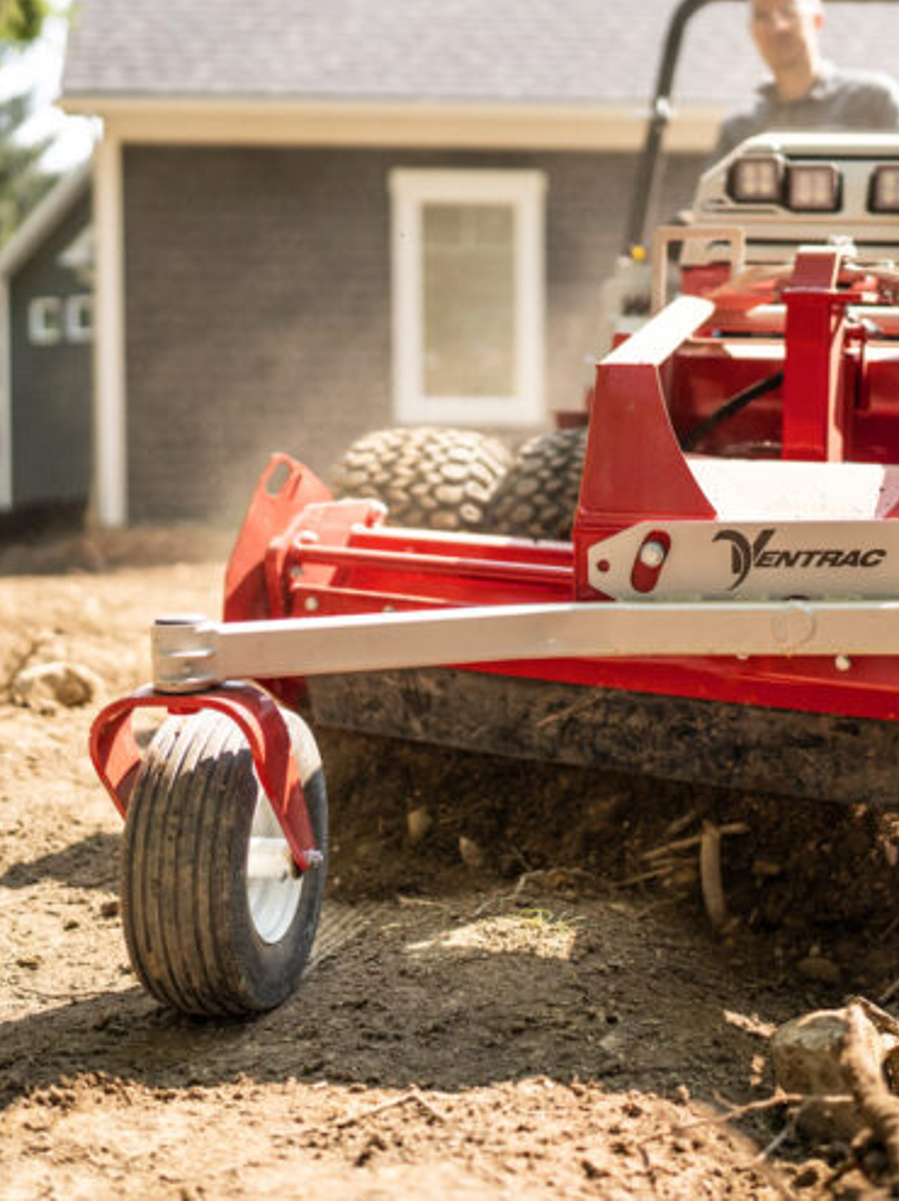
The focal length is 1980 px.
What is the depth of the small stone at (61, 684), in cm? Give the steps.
Edges: (13, 678), (102, 692)
True span: about 28.6 cm
Span in pixels = sqrt((102 - 13)^2 + (692 - 678)^2) = 90 px
Depth = focal length * true span / span in pixels = 1980 * 28.6 / 90 = 629.2 cm
